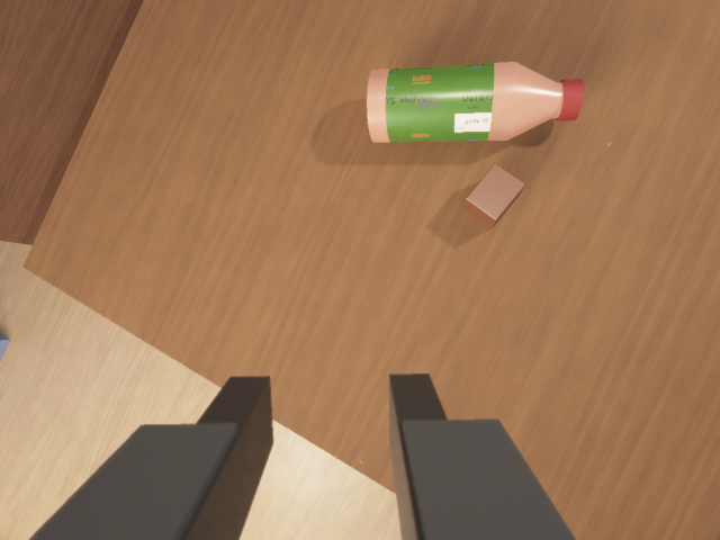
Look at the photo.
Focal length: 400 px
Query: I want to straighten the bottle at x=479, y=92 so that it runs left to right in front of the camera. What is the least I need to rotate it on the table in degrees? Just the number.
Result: 4
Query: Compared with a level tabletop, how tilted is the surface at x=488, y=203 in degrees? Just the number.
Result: 0
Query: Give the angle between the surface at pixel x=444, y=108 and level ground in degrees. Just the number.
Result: 32
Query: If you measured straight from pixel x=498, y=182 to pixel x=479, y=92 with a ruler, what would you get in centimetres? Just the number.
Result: 6.8
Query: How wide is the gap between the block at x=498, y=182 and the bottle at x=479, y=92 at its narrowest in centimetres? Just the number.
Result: 2.3
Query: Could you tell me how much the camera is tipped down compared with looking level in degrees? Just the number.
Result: 77
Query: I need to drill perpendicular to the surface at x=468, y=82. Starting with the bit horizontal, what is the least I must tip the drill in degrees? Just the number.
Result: 85
